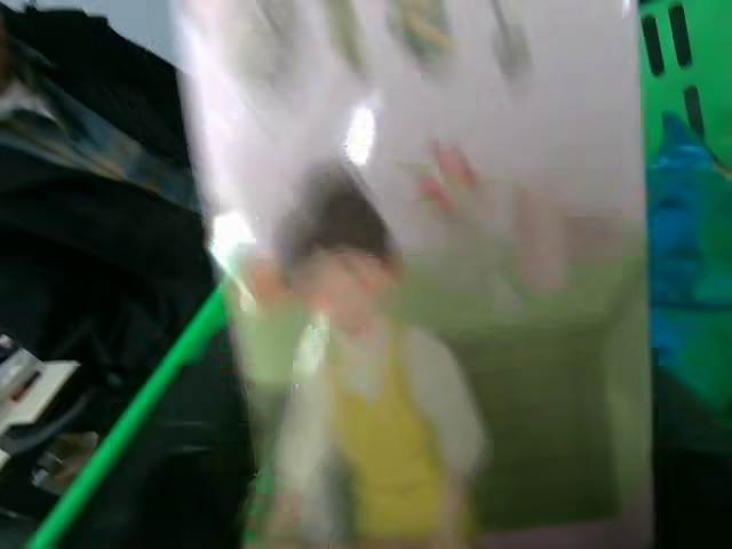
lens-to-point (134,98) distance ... 33.5 in.
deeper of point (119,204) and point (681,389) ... Point (119,204).
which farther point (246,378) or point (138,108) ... Point (138,108).
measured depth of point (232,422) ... 2.5 in.
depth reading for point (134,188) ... 30.9 in.
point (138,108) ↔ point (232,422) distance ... 37.4 in.
